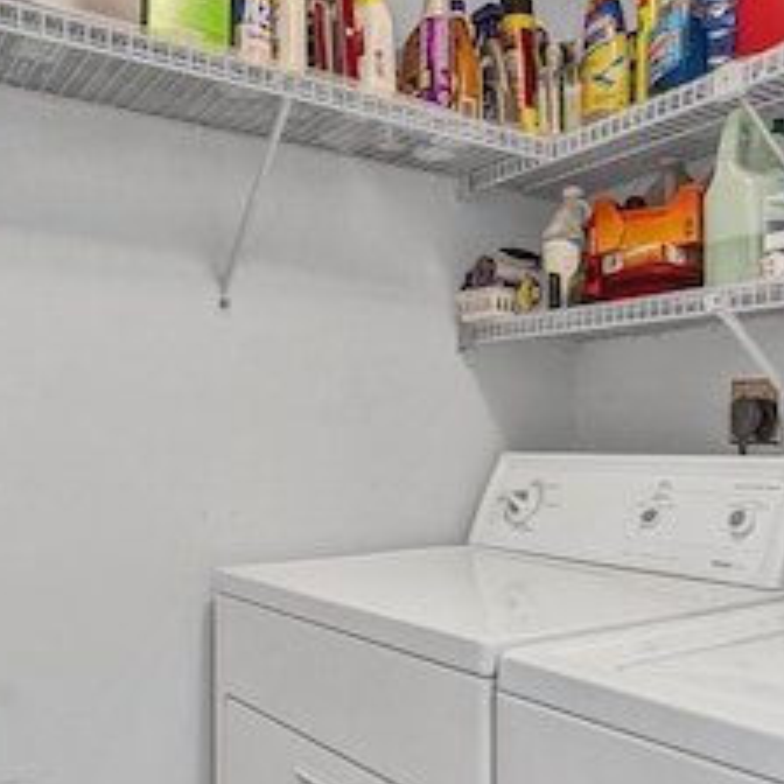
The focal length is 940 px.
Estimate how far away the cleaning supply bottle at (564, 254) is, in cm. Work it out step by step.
Edges: (570, 186), (556, 309)
Real size: about 26.5 cm
Size in the image = sqrt((570 - 556)^2 + (309 - 186)^2) = 124 px
Depth = focal length * real size / size in the image = 940 * 26.5 / 124 = 200.9 cm
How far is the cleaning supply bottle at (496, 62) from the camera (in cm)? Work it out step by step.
Edges: (487, 1), (500, 123)
Real size: about 25.5 cm
Size in the image = sqrt((500 - 487)^2 + (123 - 1)^2) = 123 px
Depth = focal length * real size / size in the image = 940 * 25.5 / 123 = 194.9 cm
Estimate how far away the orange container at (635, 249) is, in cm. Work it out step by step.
Edges: (585, 242), (703, 242)
Real size: about 22.7 cm
Size in the image = 703 - 585 = 118 px
Depth = focal length * real size / size in the image = 940 * 22.7 / 118 = 180.8 cm
